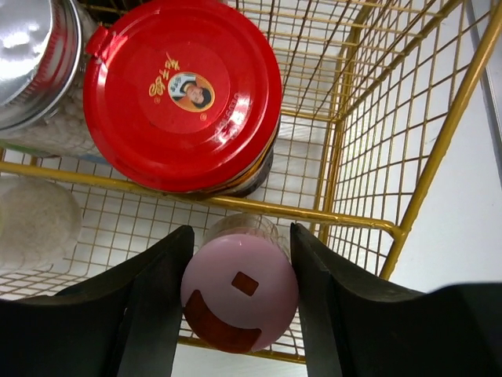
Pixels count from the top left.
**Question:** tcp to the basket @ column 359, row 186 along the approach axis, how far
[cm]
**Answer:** Around 8.0 centimetres forward.

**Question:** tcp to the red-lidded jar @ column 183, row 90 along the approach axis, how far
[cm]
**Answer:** Around 1.1 centimetres forward.

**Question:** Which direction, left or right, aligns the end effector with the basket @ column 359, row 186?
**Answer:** For the basket @ column 359, row 186, it's right.

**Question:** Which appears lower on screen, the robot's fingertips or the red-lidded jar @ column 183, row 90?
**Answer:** The robot's fingertips are lower in the picture.

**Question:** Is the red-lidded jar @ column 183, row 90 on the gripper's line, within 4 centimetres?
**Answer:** no

